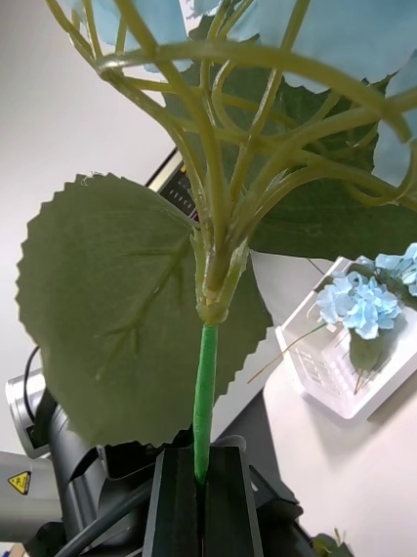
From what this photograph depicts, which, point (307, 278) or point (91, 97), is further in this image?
point (307, 278)

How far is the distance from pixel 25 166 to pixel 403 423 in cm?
226.8

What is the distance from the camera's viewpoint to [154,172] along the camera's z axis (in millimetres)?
2016

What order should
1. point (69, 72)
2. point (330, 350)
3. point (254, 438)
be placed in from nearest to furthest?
point (330, 350), point (69, 72), point (254, 438)

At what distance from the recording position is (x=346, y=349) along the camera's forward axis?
787mm

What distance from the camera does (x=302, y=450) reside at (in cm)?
73.3

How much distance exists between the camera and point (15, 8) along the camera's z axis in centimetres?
193.8

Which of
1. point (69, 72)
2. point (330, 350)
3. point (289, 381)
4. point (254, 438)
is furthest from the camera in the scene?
point (254, 438)

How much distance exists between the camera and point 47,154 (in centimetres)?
216.3

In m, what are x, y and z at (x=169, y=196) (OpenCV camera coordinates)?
(-0.207, -0.433, 2.017)

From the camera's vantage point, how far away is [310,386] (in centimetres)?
65.6

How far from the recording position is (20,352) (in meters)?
2.493

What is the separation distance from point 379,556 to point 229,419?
241.7cm

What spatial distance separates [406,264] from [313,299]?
0.704 feet

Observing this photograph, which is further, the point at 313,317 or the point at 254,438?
the point at 254,438

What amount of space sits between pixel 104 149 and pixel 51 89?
42.8 centimetres

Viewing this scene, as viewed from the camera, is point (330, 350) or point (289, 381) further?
point (289, 381)

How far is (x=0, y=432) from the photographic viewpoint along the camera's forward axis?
8.671 feet

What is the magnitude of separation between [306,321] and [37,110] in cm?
200.4

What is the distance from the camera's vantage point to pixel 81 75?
204.9 cm

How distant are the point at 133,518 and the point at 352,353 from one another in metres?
0.648

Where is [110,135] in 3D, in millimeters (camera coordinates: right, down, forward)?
(-557, -818, 2145)

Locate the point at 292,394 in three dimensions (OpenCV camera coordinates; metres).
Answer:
(0.189, 0.261, 0.881)
